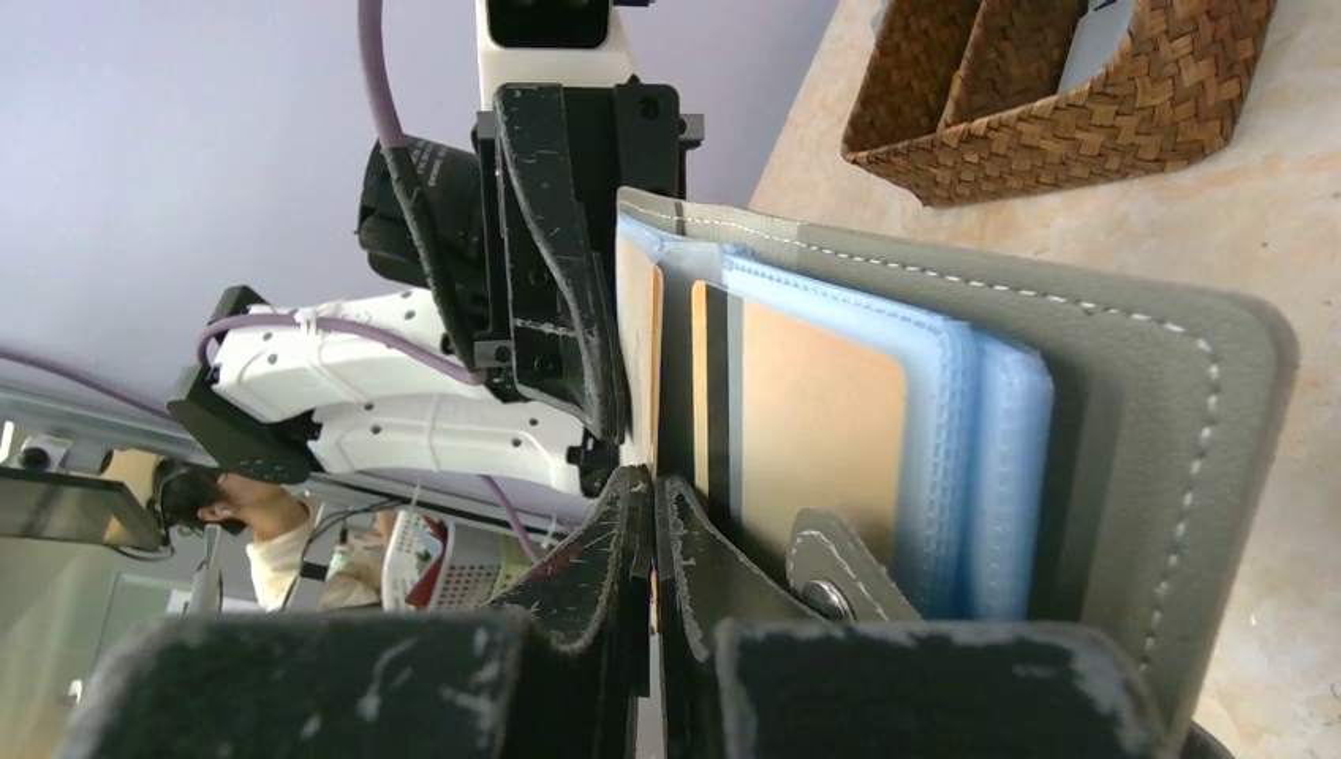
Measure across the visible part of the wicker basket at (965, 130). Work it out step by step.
True size ≈ 20.3 cm
Edge pixels: (857, 102), (1242, 102)
Size in pixels = 1242 - 857 = 385 px
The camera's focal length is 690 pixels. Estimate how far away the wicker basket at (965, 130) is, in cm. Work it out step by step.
Depth = focal length * true size / size in pixels = 690 * 20.3 / 385 = 36.4 cm
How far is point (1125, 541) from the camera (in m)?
0.063
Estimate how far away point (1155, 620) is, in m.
0.061
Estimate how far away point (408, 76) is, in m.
0.662
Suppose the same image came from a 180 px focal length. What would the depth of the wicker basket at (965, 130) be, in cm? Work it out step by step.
Depth = focal length * true size / size in pixels = 180 * 20.3 / 385 = 9.5 cm
